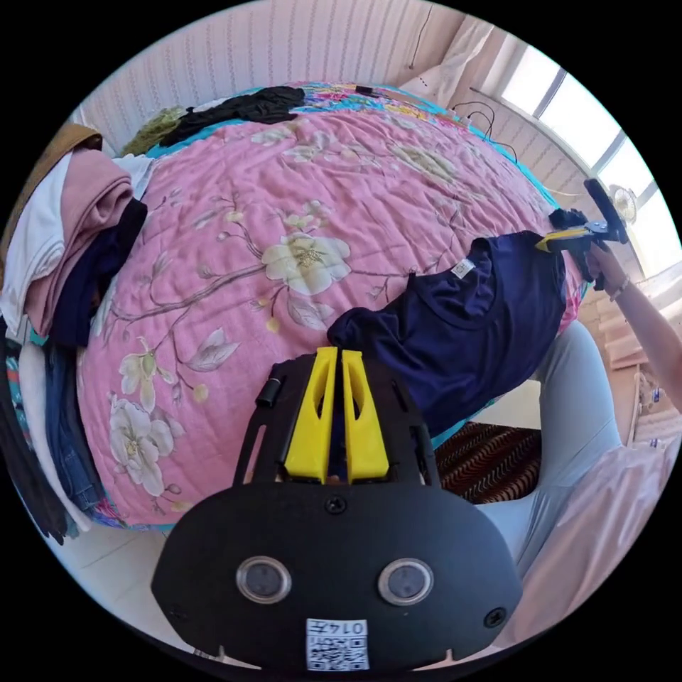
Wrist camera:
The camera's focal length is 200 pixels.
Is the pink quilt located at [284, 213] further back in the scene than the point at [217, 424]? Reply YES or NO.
YES
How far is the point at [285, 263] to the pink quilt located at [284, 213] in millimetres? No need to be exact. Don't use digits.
seventy-one millimetres
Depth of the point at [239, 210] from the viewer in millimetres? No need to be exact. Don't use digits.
one hundred eighty-one millimetres
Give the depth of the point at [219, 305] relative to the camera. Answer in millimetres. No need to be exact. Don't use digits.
one hundred fifty-nine millimetres
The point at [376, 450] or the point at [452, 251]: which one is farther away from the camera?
the point at [452, 251]
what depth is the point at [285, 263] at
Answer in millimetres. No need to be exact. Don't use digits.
one hundred seventy-three millimetres
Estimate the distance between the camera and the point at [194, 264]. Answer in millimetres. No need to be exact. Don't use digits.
one hundred sixty-two millimetres
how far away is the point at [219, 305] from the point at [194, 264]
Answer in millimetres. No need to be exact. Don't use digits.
sixty-three millimetres
